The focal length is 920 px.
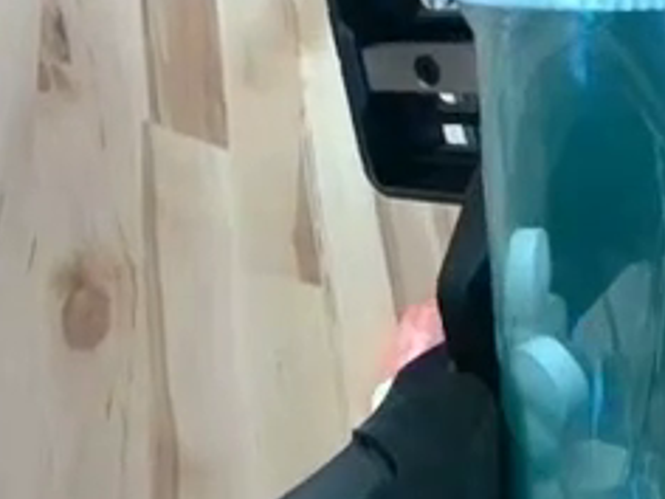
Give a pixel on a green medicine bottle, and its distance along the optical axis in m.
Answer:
(604,260), 0.080 m

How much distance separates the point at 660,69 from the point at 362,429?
3.9 centimetres

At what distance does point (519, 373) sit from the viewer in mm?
87

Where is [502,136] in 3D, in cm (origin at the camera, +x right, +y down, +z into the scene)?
(1.6, -1.0, 8.2)

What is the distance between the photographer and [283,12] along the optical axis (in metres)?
0.543

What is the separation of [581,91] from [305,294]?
362 mm

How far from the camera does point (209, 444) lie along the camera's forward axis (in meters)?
0.362

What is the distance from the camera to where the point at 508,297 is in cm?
8.7

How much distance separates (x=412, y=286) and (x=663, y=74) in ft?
1.359

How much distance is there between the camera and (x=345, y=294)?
0.451 m

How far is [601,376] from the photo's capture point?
0.270 feet

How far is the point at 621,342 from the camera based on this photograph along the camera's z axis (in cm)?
8.1

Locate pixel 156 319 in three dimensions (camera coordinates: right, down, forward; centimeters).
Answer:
(-6.5, 2.7, 37.7)

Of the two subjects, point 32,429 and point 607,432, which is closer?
point 607,432

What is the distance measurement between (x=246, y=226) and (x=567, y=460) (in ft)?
1.155

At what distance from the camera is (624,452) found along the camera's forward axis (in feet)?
0.274

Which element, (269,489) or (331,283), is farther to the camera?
(331,283)

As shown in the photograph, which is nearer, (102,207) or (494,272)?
(494,272)
